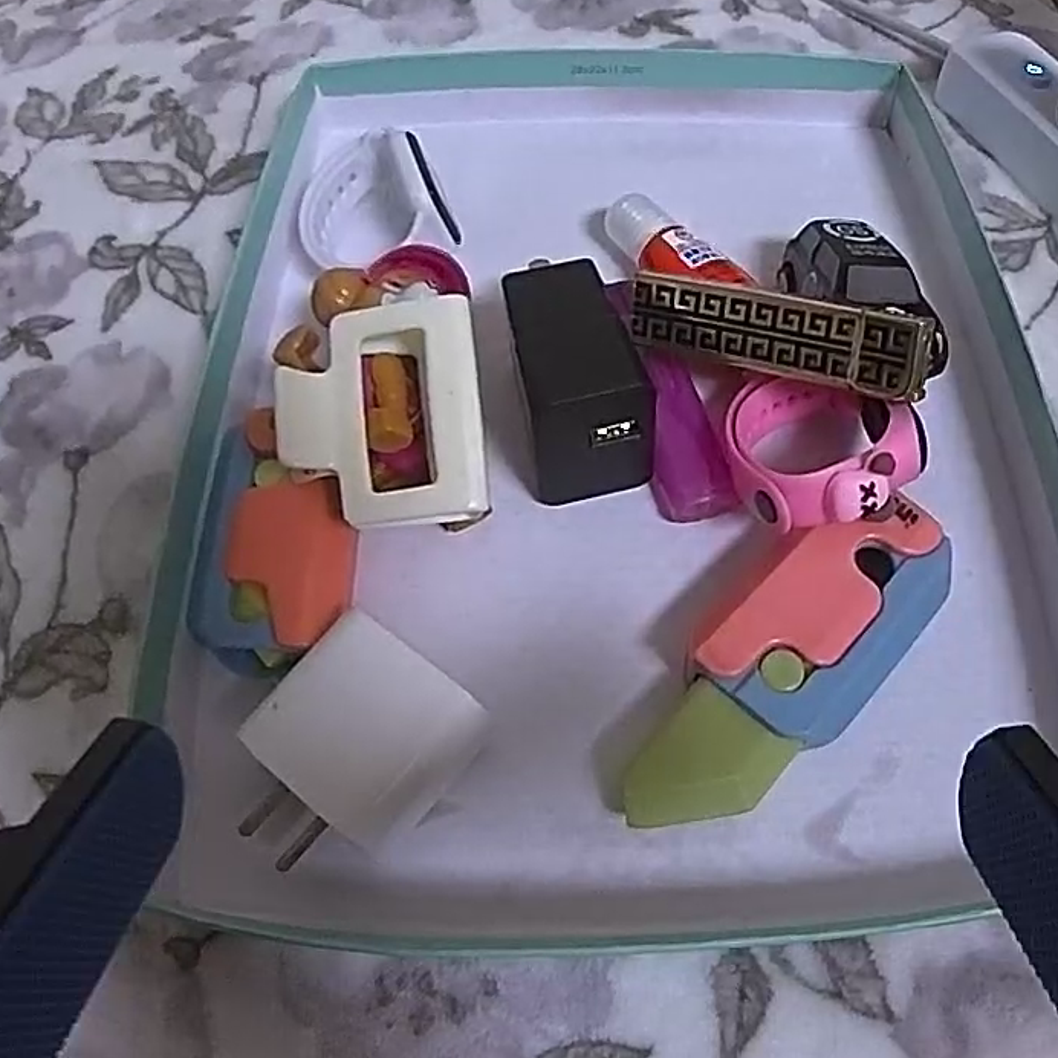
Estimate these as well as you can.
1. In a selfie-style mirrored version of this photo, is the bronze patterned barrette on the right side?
No.
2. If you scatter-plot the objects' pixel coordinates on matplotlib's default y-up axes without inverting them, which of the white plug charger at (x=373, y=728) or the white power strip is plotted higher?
The white plug charger.
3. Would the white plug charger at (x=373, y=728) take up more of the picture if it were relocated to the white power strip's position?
No.
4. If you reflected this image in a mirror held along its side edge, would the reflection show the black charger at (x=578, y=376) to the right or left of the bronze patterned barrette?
Right.
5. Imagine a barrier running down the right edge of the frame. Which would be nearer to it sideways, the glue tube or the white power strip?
The white power strip.
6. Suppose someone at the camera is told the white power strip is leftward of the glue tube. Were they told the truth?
No.
